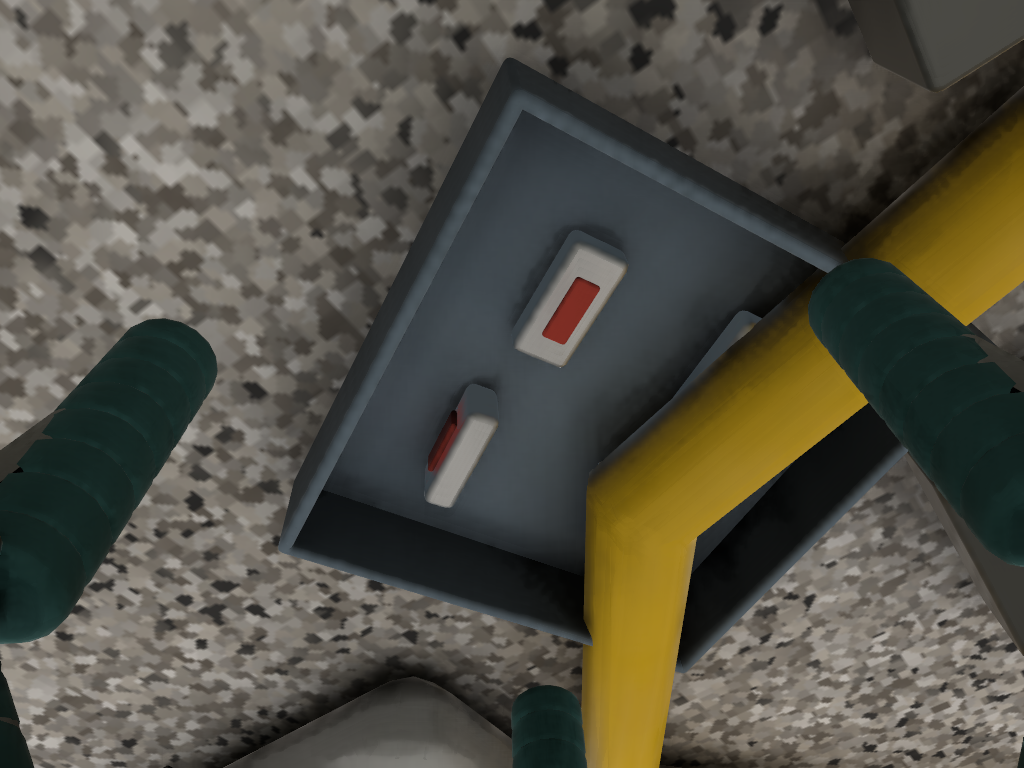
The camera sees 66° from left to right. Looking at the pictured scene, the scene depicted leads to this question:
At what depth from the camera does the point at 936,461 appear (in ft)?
0.263

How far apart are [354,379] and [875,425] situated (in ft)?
0.408

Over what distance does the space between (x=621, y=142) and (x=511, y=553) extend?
0.126 m

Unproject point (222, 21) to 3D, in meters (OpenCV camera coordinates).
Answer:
(-0.054, -0.067, 0.146)

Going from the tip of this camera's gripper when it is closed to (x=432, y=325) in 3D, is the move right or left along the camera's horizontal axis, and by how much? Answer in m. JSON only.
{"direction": "left", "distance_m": 0.020}

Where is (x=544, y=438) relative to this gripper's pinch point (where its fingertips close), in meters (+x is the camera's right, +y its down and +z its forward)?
(0.006, -0.002, 0.073)

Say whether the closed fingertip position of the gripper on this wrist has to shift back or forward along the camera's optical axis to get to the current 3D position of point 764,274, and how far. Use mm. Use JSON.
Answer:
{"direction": "forward", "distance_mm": 51}

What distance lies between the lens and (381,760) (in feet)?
0.735

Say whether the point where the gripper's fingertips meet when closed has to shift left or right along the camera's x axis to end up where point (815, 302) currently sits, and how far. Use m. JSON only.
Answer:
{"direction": "right", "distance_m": 0.040}

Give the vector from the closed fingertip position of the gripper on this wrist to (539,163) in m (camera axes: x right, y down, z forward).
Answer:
(0.004, -0.061, 0.033)

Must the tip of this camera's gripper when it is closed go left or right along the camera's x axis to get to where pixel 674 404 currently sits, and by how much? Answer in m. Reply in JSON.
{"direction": "right", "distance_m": 0.036}

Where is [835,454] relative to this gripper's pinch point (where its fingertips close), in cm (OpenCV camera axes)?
(8.0, 0.2, 7.1)

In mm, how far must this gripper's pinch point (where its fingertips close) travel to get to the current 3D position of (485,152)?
57

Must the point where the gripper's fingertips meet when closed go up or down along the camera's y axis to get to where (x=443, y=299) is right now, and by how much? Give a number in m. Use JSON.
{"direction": "up", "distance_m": 0.035}

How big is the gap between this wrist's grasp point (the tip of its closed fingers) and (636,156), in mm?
60

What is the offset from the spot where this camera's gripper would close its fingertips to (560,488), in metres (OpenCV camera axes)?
(0.011, 0.012, 0.083)

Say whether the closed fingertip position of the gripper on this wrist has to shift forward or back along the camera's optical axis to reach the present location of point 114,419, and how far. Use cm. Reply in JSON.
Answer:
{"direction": "back", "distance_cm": 3.8}

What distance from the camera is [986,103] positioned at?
0.164m

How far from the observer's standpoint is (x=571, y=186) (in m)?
0.165

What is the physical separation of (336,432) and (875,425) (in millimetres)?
128
